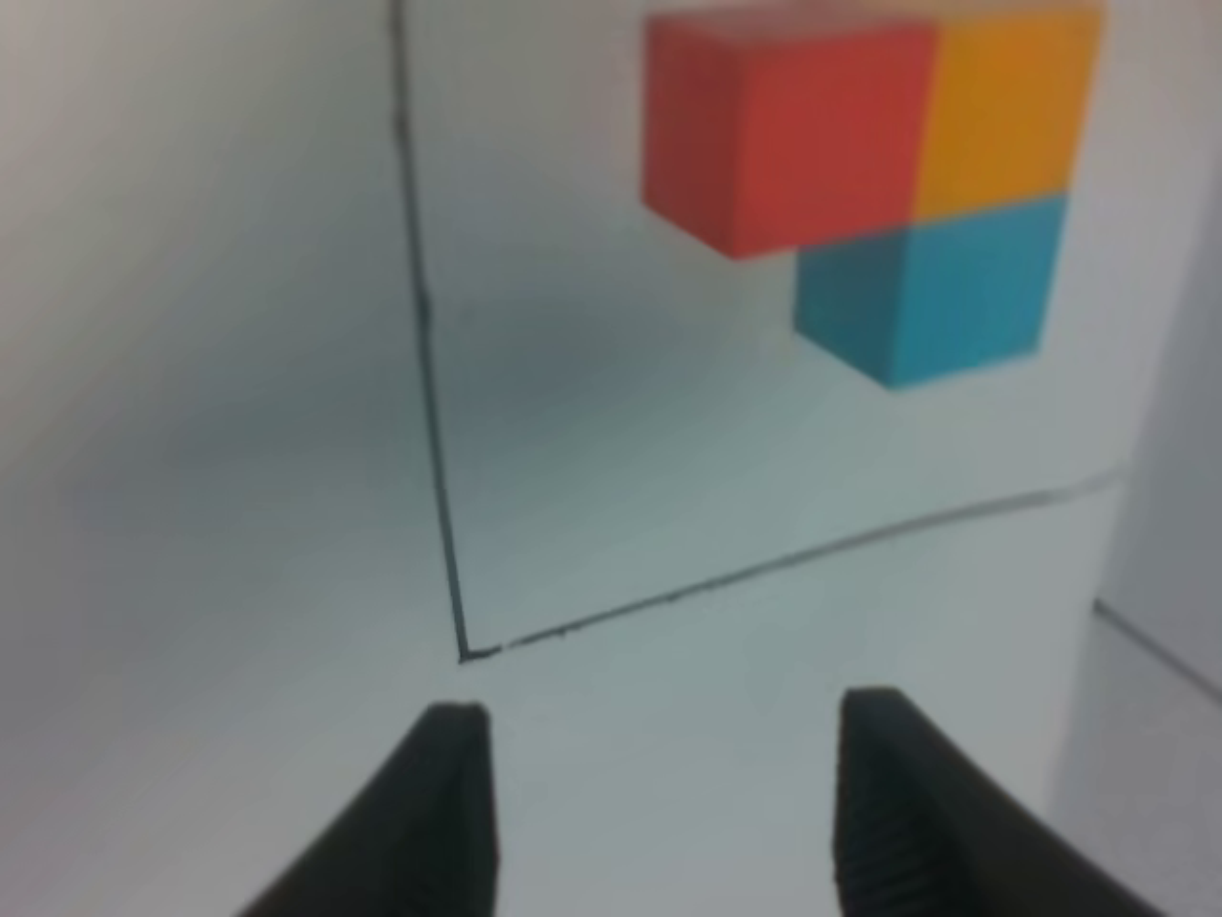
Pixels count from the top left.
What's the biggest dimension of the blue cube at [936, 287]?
It measures roughly 5.5 cm.
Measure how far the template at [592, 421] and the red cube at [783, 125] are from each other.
roughly 7.7 cm
